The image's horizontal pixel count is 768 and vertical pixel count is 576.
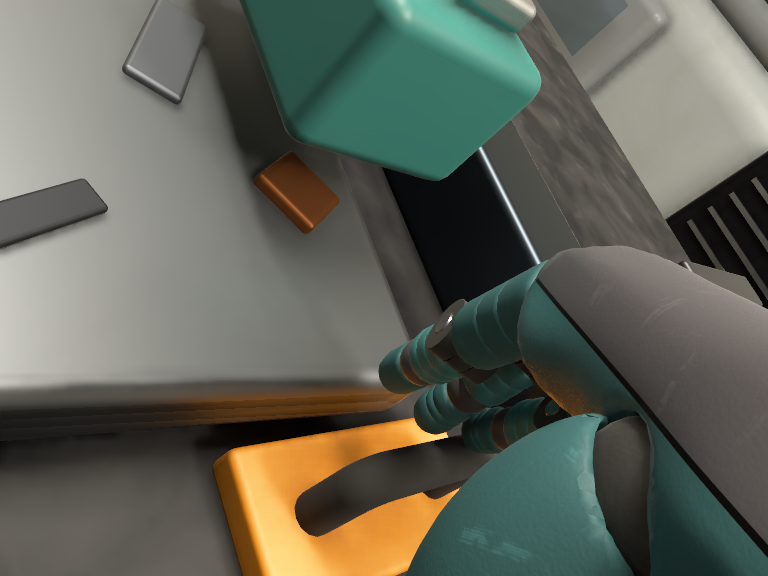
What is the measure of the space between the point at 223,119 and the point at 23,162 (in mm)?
84

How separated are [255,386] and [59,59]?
122mm

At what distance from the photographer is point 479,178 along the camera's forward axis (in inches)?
12.73

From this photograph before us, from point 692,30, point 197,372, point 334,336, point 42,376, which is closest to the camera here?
point 42,376

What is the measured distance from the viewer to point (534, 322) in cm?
11.6

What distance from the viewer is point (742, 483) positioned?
62mm

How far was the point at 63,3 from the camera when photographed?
0.230 m

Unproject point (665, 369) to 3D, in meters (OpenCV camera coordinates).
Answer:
(0.034, 0.010, 0.081)

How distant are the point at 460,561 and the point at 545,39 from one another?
0.811m

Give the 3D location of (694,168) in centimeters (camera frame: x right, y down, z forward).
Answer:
(93.4, -35.9, 202.6)

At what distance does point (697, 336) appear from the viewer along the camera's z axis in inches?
3.23

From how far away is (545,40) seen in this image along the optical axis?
0.799 meters

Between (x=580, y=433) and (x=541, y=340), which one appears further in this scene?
(x=541, y=340)

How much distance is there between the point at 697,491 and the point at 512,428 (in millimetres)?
126

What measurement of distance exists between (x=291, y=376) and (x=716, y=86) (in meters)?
2.161

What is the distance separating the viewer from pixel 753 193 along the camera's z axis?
6.104 ft

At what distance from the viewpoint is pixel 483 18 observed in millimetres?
224

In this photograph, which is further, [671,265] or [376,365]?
[376,365]

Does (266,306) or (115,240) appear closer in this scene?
(115,240)

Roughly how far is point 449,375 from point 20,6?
0.180 meters

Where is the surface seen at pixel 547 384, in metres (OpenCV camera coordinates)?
(0.027, 0.016, 0.111)

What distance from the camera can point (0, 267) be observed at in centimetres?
16.4

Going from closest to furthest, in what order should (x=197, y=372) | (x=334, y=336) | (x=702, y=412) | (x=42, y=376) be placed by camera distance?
(x=702, y=412)
(x=42, y=376)
(x=197, y=372)
(x=334, y=336)
